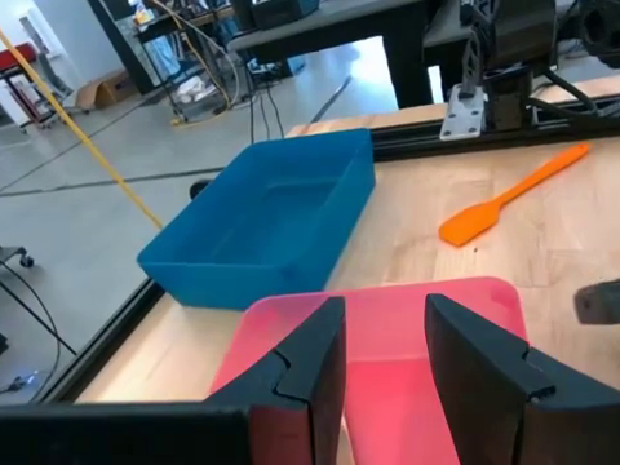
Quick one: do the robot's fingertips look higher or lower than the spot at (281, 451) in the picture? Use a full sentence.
In the picture, the robot's fingertips appear higher than the spot at (281, 451).
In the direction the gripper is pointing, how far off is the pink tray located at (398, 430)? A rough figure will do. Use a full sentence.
Along the tool axis, the pink tray located at (398, 430) sits beyond the tool tip by 5 in.
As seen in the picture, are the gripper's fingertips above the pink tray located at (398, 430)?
Yes.
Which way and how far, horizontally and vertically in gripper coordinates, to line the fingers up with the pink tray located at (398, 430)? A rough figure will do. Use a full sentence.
The in-plane displacement from the gripper axis to the pink tray located at (398, 430) amounts to 1 in to the right and 6 in down.
